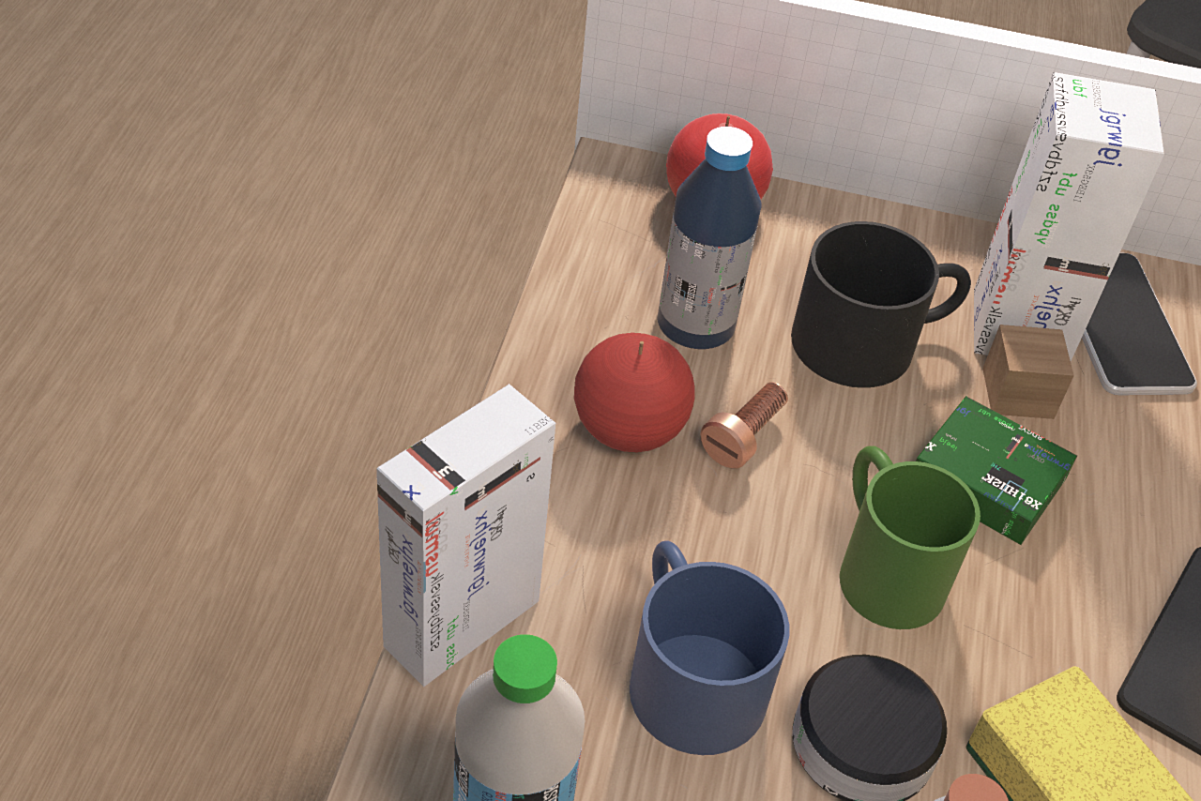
Based on this photo, what's the distance between the bolt @ column 741, row 428 and the can @ column 869, row 729? approximately 230 mm
Please report the distance between the lens and the spot at pixel column 100, row 323. approximately 2024 mm
The box @ column 1000, row 466 is less than 600 mm from camera, true? no
